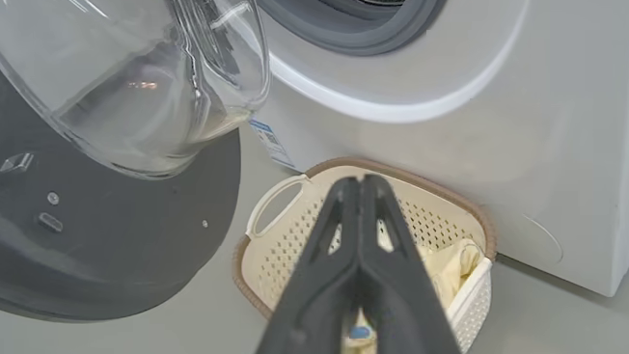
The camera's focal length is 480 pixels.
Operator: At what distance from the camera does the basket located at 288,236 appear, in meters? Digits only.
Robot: 0.655
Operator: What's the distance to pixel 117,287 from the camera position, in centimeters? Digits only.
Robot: 31.1
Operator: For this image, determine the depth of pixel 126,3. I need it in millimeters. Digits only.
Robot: 302
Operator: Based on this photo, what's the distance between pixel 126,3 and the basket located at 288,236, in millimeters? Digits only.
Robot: 407
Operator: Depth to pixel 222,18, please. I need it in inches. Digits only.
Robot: 14.4
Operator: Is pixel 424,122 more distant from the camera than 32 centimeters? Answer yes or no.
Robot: Yes
